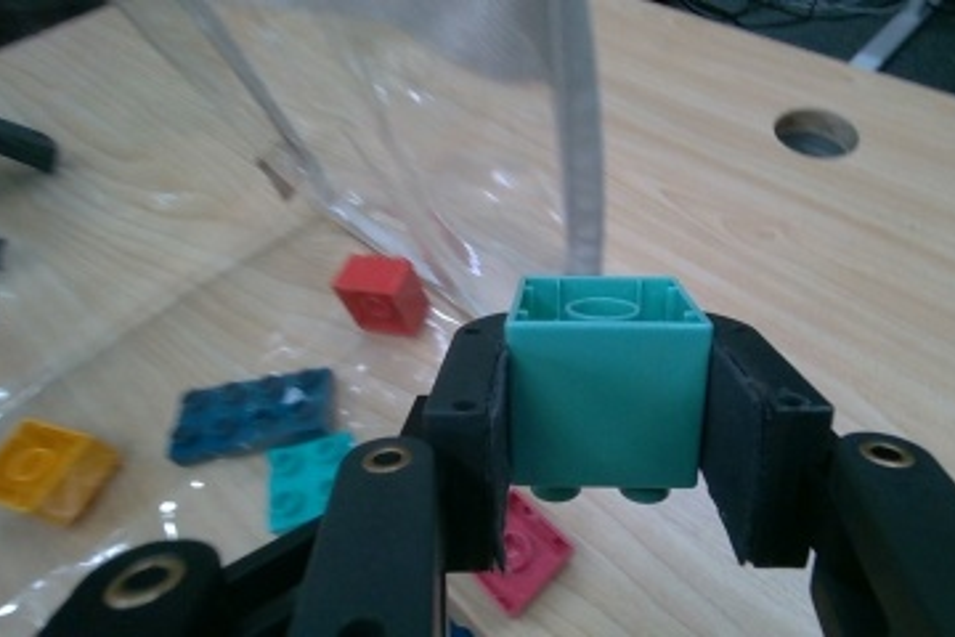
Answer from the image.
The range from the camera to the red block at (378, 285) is 9.6in.
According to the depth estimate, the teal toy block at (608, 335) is 3.5in from the camera.
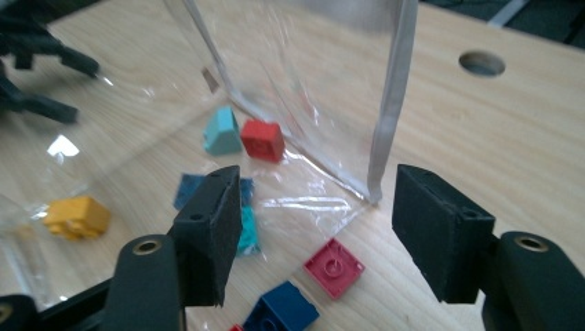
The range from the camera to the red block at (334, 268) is 8.4in.
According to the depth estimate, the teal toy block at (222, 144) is 10.9in from the camera.
